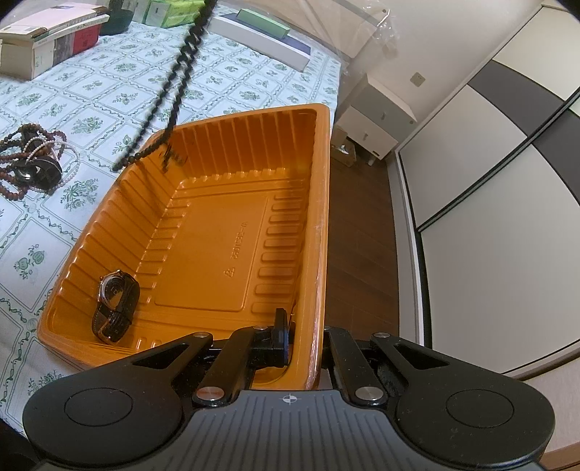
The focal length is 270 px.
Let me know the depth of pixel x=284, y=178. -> It's roughly 27.3 centimeters from the lens.
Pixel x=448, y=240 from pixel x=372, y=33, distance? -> 134.2 centimeters or so.
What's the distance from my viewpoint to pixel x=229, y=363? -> Maybe 6.8 centimeters.
